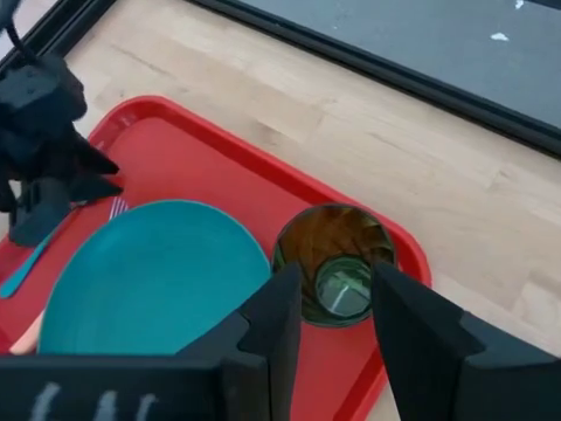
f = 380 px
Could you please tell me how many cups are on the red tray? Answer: There is one cup on the red tray.
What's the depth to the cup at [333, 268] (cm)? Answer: 36.1 cm
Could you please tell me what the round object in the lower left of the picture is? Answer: A teal plate
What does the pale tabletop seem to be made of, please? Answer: Wood
